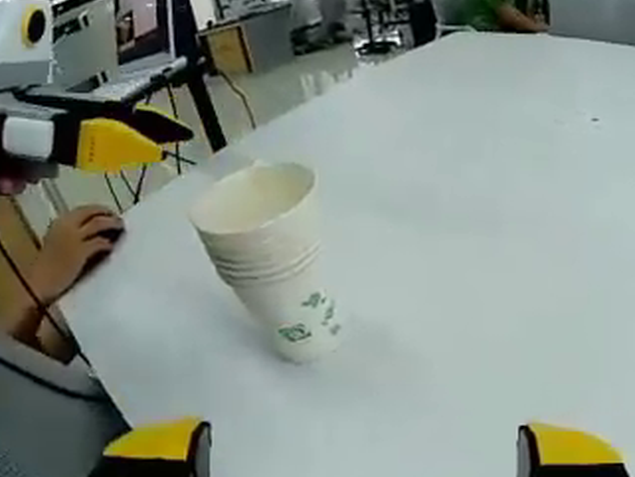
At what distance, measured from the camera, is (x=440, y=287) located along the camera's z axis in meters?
0.30

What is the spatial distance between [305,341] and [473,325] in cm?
11.2

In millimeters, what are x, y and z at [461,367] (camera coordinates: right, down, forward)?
(88, 81, 238)

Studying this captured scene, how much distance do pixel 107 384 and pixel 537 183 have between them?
0.44 metres

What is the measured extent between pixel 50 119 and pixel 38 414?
7.54 inches

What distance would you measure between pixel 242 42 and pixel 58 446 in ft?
15.88

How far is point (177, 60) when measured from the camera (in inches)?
23.83

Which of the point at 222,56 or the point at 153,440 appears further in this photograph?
the point at 222,56

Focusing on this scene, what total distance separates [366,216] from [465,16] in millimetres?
2097

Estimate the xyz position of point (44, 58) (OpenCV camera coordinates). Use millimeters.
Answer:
(-200, -124, 231)

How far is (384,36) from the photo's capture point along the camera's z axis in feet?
14.34

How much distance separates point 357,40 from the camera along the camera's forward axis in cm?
472.5

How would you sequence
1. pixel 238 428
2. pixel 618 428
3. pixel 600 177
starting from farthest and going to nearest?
pixel 600 177 → pixel 238 428 → pixel 618 428

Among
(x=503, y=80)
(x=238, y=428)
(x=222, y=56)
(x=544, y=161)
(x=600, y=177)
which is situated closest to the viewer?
(x=238, y=428)

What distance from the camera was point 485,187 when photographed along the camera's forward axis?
39.1 centimetres

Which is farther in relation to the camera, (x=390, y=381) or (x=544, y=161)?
(x=544, y=161)

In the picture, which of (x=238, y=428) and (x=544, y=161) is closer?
(x=238, y=428)

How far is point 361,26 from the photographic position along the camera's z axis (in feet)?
15.93

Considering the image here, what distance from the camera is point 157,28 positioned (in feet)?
1.98

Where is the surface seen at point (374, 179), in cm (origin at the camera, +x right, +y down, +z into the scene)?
(6.3, -6.6, 45.6)

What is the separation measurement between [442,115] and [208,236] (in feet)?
1.49

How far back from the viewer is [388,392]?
0.24 m

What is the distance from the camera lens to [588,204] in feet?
1.07
